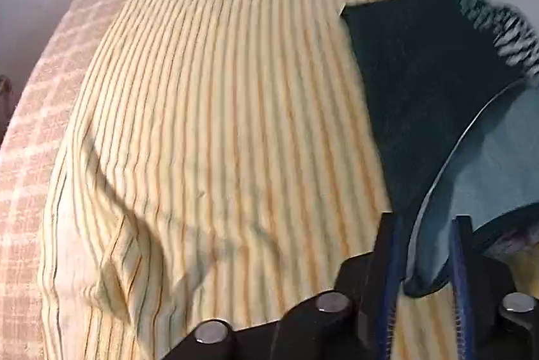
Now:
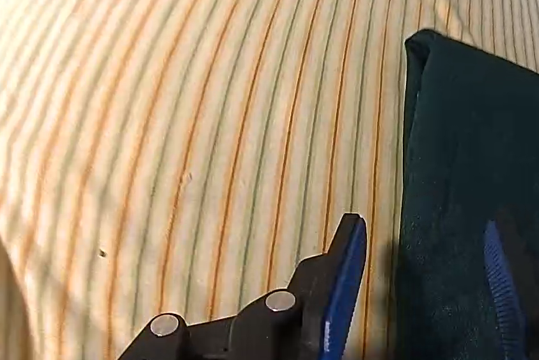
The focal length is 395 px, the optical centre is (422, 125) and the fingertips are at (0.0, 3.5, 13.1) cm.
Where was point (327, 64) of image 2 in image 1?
[299, 56]
